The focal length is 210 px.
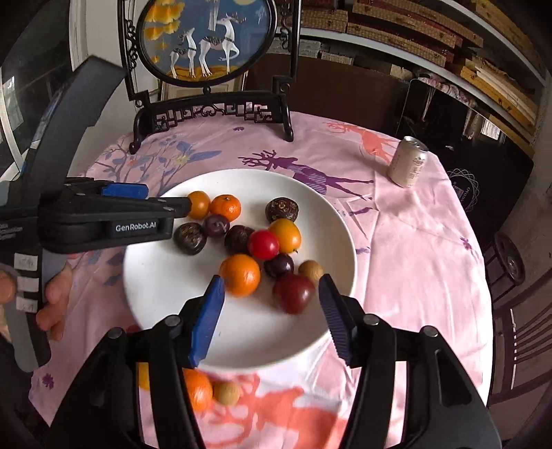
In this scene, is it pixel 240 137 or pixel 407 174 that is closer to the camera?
pixel 407 174

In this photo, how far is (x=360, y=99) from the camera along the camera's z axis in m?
0.858

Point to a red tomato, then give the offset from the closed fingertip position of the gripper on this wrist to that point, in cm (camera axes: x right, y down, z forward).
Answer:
(263, 244), offset (-1.0, -1.8, 7.3)

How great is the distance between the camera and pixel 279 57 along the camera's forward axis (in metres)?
0.882

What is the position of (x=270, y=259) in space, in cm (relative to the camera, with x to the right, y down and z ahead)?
(-0.3, 3.3, 20.7)

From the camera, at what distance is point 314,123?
50.9 cm

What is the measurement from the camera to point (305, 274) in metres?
0.204

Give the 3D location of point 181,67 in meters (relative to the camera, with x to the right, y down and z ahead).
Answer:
(-0.200, -0.346, 0.338)

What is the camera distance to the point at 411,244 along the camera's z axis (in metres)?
0.260

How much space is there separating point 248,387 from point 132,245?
0.635 ft

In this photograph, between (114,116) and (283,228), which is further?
(114,116)

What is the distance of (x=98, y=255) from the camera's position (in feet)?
0.738

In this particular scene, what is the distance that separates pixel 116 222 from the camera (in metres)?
0.090

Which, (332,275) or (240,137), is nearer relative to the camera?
(332,275)

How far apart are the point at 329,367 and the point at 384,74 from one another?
1155mm

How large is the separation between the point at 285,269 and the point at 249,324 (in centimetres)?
6.4

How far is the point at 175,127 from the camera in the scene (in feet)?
1.540

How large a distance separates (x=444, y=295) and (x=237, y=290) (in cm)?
26.5
